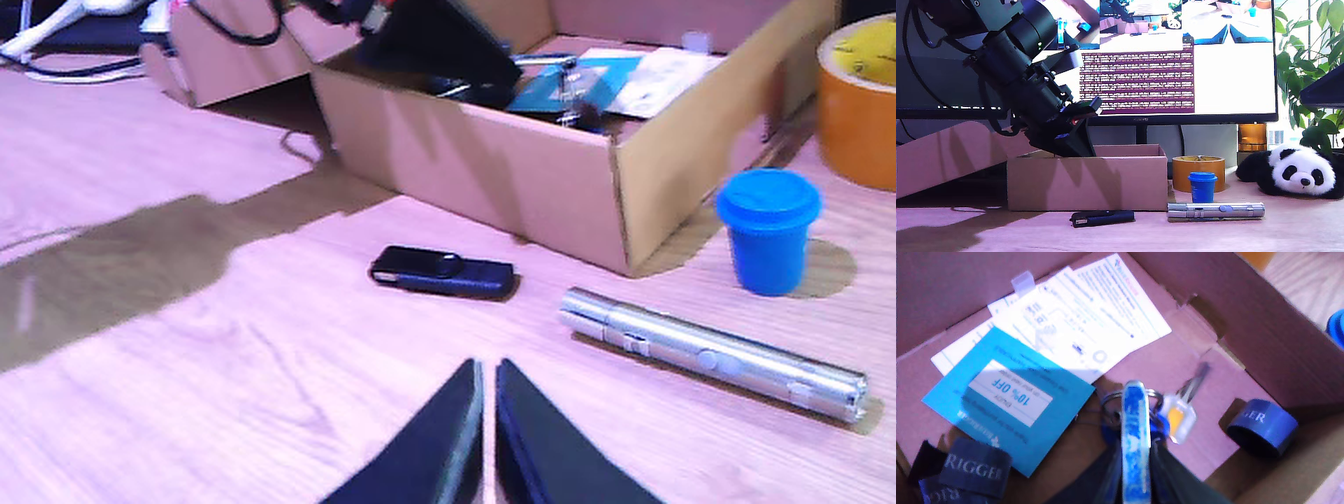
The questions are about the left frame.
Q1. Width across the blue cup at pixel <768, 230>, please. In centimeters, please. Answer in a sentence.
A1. The span of the blue cup at pixel <768, 230> from edge to edge is 3.2 cm.

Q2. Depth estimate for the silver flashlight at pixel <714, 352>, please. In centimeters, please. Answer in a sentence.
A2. The silver flashlight at pixel <714, 352> has a depth from the camera of 28.1 cm.

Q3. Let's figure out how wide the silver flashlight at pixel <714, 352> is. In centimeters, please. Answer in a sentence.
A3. The estimated width of the silver flashlight at pixel <714, 352> is 1.8 cm.

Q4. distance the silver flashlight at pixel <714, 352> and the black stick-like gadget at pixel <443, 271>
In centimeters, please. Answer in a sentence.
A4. Taking depth into account, the silver flashlight at pixel <714, 352> and the black stick-like gadget at pixel <443, 271> are 12.8 cm apart.

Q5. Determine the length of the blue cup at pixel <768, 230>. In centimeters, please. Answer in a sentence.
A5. In real life, the blue cup at pixel <768, 230> is about 4.9 cm long.

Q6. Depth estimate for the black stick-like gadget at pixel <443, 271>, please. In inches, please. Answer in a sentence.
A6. Relative to the camera, the black stick-like gadget at pixel <443, 271> sits at a depth of 14.2 in.

